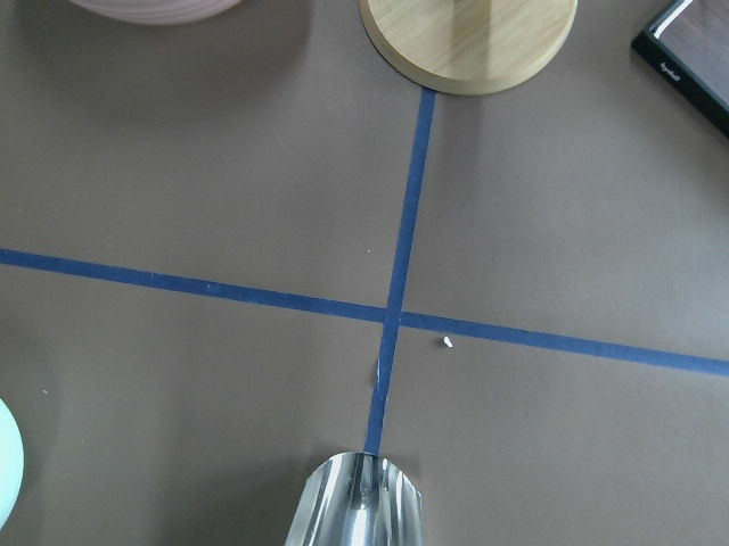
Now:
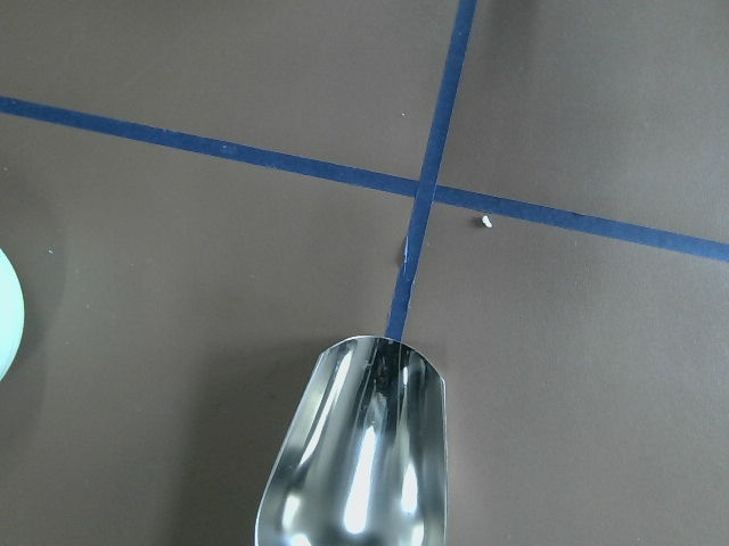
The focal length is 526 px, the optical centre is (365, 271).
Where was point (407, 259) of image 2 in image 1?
[379, 380]
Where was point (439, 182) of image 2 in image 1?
[404, 309]
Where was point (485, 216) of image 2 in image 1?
[446, 337]
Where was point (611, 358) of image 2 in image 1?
[563, 457]
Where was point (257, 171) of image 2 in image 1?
[240, 306]
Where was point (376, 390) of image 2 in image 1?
[359, 503]
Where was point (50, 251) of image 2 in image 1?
[46, 391]
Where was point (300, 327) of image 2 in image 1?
[286, 447]
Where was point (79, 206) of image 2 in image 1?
[72, 347]
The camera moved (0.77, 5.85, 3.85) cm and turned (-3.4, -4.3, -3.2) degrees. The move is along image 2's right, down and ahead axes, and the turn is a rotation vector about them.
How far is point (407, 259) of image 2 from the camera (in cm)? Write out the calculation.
Match in image 1: (379, 380)
Lens distortion: small
Corrected for the turn = (379, 380) rotated by (3.4, 4.3, 3.2) degrees = (413, 350)
Disparity in y = 350 - 259 = 91 px
Pixels from centre = 350 - 271 = 79 px
Depth = (focal length * move down - pixels from centre * move ahead) / disparity = (526 * 5.85 - 79 * 3.85) / 91 = (3077.1 - 304.15) / 91 = 2772.95 / 91 = 30.5 cm
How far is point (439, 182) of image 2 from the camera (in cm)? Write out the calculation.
Match in image 1: (404, 309)
Lens distortion: small
Corrected for the turn = (404, 309) rotated by (3.4, 4.3, 3.2) degrees = (442, 281)
Disparity in y = 281 - 182 = 99 px
Pixels from centre = 281 - 271 = 10 px
Depth = (focal length * move down - pixels from centre * move ahead) / disparity = (526 * 5.85 - 10 * 3.85) / 99 = (3077.1 - 38.5) / 99 = 3038.6 / 99 = 30.7 cm
